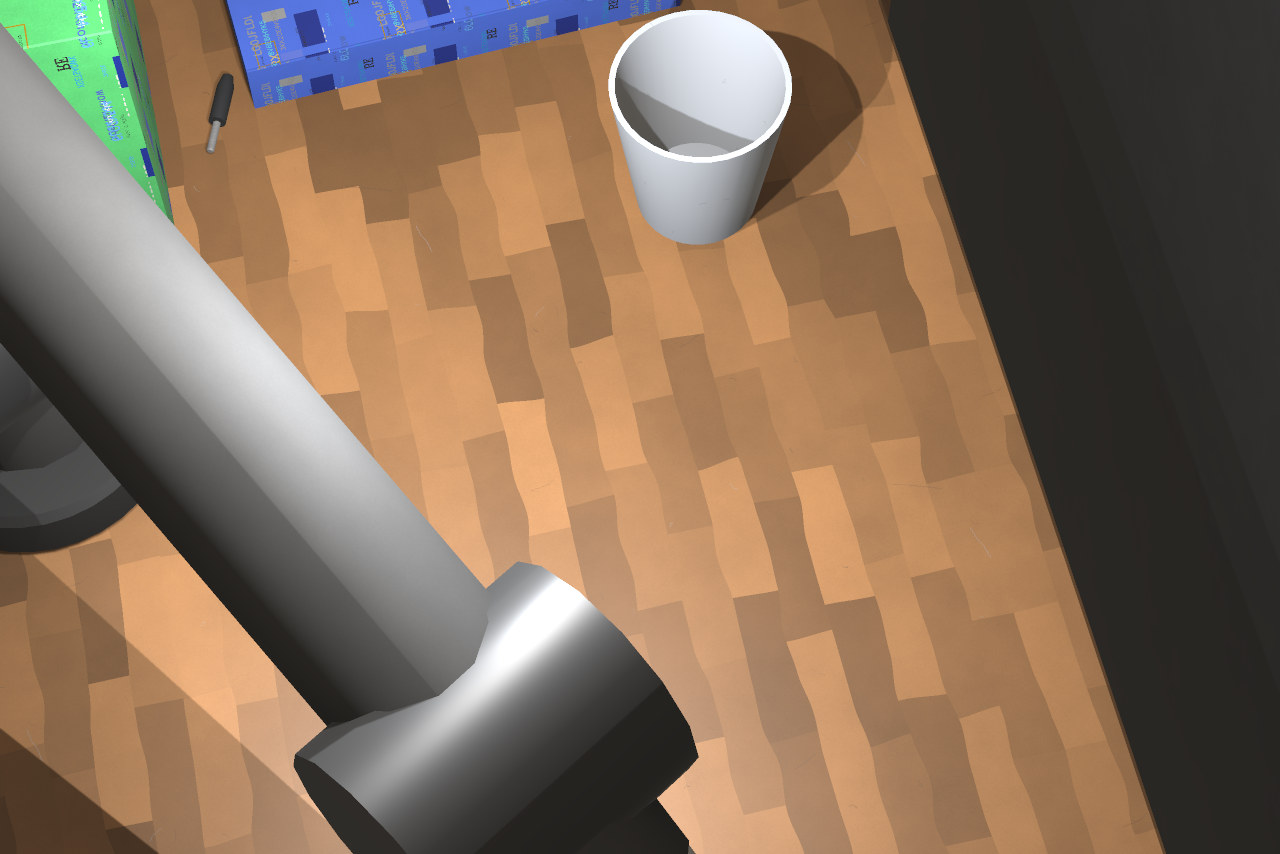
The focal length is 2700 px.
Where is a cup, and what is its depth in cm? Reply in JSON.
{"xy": [699, 112], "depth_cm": 136.0}
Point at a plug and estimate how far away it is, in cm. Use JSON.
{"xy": [220, 108], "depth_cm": 138.4}
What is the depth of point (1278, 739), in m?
1.574
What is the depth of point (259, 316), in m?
1.338
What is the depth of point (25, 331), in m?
0.965
